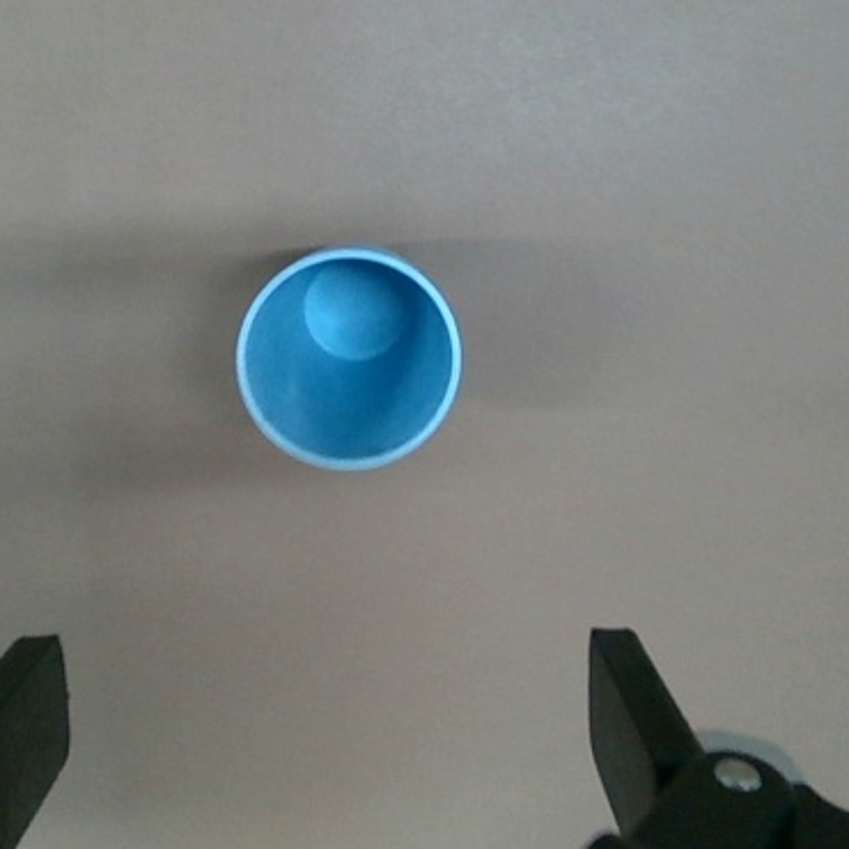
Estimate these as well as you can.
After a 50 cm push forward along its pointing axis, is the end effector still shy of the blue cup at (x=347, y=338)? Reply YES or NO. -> NO
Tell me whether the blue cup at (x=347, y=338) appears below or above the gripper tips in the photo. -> above
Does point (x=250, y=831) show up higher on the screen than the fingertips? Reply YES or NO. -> NO
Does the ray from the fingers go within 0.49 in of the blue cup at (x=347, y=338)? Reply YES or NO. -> NO
